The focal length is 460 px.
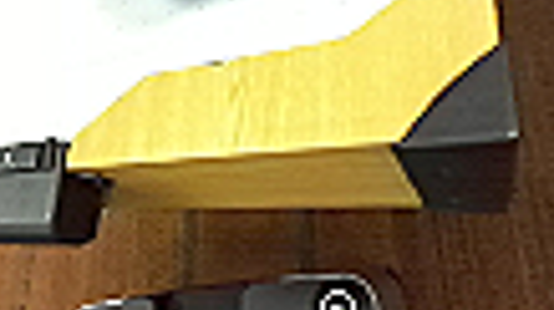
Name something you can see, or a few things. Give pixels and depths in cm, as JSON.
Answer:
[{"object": "dark corner cap", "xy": [459, 144], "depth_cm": 22.0}]

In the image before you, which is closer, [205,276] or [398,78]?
[398,78]

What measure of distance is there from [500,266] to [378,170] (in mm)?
727

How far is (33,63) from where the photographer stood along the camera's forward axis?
38.6 cm

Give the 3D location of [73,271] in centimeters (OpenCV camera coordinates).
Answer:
(-59.7, 34.4, 131.8)

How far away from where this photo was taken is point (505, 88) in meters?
0.217

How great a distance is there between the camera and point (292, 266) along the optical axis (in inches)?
41.22

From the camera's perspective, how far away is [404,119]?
0.762 feet

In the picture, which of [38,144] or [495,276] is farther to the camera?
[495,276]

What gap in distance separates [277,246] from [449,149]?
885mm

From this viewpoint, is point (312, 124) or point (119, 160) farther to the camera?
point (119, 160)

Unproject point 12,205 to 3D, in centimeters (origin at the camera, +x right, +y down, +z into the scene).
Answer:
(-18.7, 3.6, 31.4)

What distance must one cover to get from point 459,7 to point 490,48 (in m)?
0.029

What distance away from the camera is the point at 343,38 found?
0.868ft

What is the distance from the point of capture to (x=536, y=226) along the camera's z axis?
876mm

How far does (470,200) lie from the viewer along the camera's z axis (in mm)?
295

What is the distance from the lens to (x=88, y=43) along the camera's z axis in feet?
1.189

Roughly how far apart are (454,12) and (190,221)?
1041 millimetres
